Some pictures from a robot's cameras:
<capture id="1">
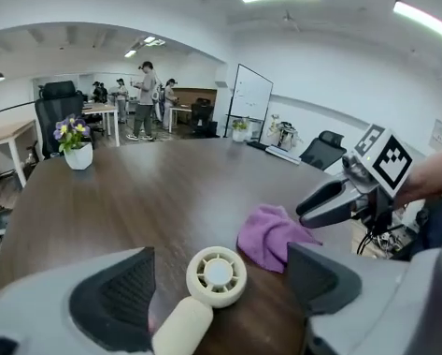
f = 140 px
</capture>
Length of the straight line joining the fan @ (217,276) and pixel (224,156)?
Approximately 521 mm
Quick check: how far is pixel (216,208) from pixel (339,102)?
Approximately 3323 mm
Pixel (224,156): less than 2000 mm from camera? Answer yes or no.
Yes
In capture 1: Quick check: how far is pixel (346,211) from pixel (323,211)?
Approximately 34 mm
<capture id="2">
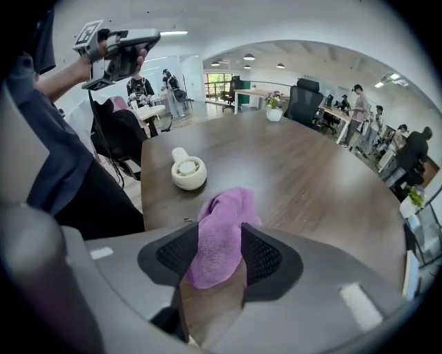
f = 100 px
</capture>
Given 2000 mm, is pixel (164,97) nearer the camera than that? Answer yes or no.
No
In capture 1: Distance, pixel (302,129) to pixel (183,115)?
Approximately 3785 mm
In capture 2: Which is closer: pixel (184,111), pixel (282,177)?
Pixel (282,177)
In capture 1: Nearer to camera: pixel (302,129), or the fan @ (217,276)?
The fan @ (217,276)
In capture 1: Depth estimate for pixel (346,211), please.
Approximately 163 mm
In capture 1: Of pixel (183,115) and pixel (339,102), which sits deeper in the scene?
Pixel (183,115)
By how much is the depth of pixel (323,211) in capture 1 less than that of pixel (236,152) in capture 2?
124 mm
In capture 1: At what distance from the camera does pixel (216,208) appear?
Approximately 312 mm
